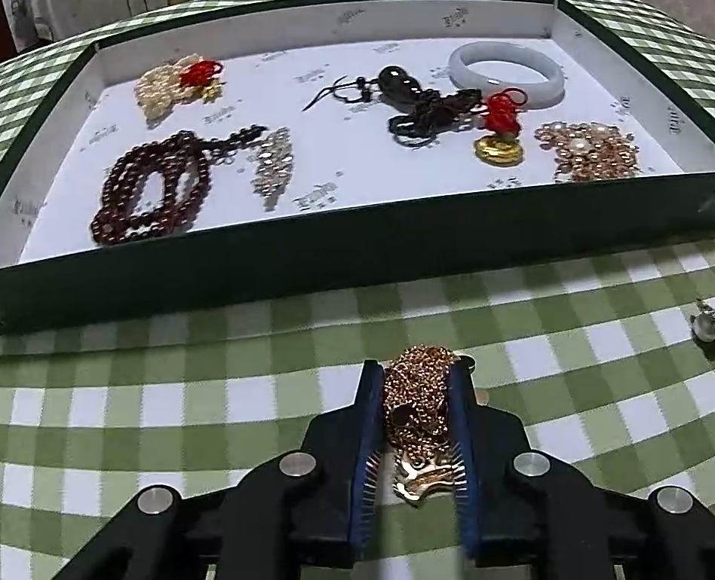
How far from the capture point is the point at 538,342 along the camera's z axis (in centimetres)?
13.8

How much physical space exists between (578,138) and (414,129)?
7.5cm

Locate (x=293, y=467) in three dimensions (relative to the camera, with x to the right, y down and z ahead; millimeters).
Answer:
(-12, 33, 81)

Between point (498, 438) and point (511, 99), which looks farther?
point (511, 99)

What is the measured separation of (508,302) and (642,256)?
63 millimetres

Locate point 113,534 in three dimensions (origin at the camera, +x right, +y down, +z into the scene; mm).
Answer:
(-42, 41, 62)

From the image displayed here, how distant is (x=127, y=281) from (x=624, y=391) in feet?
0.518

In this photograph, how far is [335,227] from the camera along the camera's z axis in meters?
0.129

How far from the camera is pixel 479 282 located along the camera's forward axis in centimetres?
15.4

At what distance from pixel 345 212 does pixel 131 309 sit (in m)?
0.082

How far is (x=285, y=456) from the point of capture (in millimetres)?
84

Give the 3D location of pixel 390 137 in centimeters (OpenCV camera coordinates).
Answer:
(1.4, -7.0, 20.5)

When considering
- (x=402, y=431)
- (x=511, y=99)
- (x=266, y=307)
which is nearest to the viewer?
(x=402, y=431)

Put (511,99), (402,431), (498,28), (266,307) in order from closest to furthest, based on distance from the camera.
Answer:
(402,431) → (266,307) → (511,99) → (498,28)

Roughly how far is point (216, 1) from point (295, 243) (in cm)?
38.7

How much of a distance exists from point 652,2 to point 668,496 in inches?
70.60

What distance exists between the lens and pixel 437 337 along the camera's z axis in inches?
5.58

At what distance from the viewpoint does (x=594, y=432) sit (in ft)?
0.386

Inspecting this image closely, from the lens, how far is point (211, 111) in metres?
0.228

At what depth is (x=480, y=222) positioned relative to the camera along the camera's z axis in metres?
0.137

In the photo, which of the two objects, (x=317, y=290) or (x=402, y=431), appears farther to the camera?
(x=317, y=290)

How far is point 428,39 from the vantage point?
0.275 metres

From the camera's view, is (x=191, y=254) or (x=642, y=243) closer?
(x=191, y=254)
